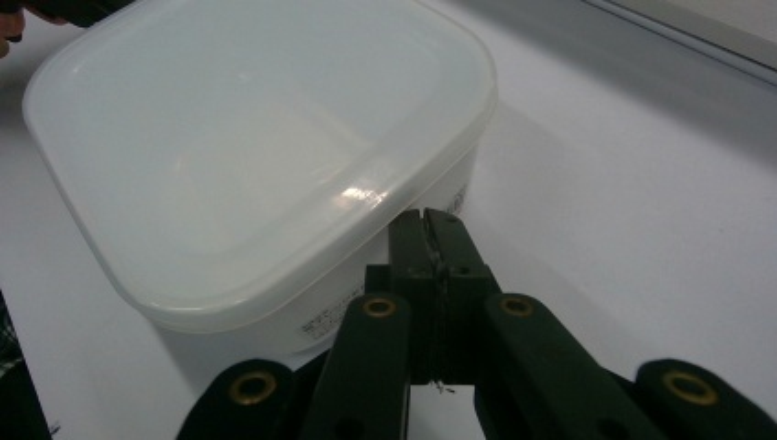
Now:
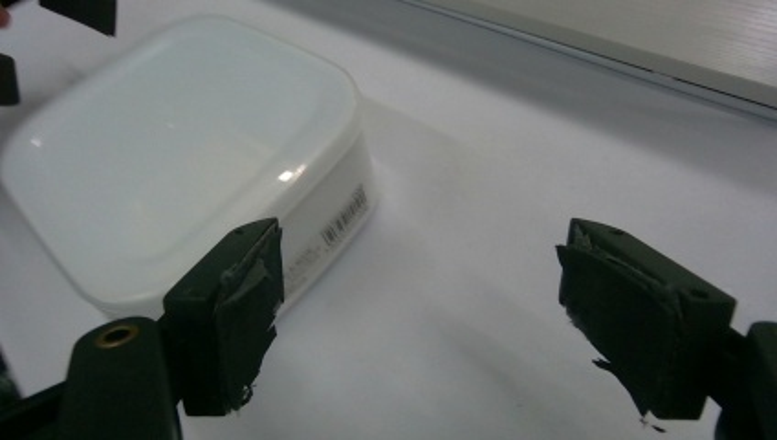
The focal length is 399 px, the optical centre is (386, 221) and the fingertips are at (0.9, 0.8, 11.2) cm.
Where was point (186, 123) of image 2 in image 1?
[264, 80]
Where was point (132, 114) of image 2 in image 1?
[197, 56]
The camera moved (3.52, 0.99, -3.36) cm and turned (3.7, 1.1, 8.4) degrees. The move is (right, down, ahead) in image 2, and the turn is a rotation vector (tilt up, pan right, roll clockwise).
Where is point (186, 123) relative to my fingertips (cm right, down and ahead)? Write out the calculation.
Same point in image 1: (264, 80)
Lens distortion: small
Corrected for the turn = (264, 80) rotated by (-3.7, -1.1, -8.4) degrees = (241, 127)
Shift in x = 241 - 186 = 55 px
Pixels from centre = 241 - 386 = -145 px
Depth = (focal length × move right - pixels from centre × move ahead) / shift = (399 × 3.52 - (-145) × (-3.36)) / 55 = (1404.48 - 487.2) / 55 = 917.28 / 55 = 16.7 cm
Right of the camera = (x - centre x) × depth / focal length = (186 - 386) × 16.7 / 399 = -8.4 cm
Down from the camera = (y - centre y) × depth / focal length = (123 - 221) × 16.7 / 399 = -4.1 cm
Offset = (right, down, depth) - fingertips = (-8.4, -4.1, 16.7) - (0.9, 0.8, 11.2) = (-9.3, -4.9, 5.5) cm
Between the fingers? no
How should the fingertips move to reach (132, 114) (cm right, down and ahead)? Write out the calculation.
Same point in image 1: (197, 56)
Lens distortion: small
Corrected for the turn = (197, 56) rotated by (-3.7, -1.1, -8.4) degrees = (172, 113)
Shift in x = 172 - 132 = 40 px
Pixels from centre = 172 - 386 = -214 px
Depth = (focal length × move right - pixels from centre × move ahead) / shift = (399 × 3.52 - (-214) × (-3.36)) / 40 = (1404.48 - 719.04) / 40 = 685.44 / 40 = 17.1 cm
Right of the camera = (x - centre x) × depth / focal length = (132 - 386) × 17.1 / 399 = -10.9 cm
Down from the camera = (y - centre y) × depth / focal length = (114 - 221) × 17.1 / 399 = -4.6 cm
Offset = (right, down, depth) - fingertips = (-10.9, -4.6, 17.1) - (0.9, 0.8, 11.2) = (-11.8, -5.4, 5.9) cm
Between the fingers? no
